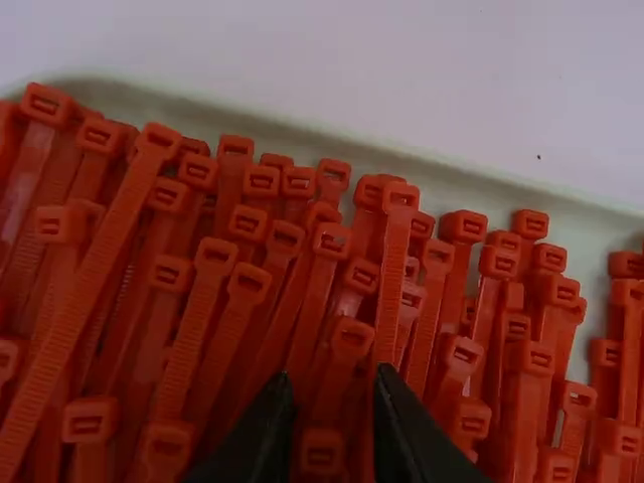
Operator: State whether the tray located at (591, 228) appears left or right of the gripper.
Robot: right
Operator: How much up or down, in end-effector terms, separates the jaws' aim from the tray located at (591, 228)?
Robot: 2.3 centimeters up
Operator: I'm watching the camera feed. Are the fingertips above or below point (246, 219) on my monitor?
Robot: below
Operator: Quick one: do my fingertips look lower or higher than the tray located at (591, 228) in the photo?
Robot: lower
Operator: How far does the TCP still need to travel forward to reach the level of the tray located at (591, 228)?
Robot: 4.3 centimeters
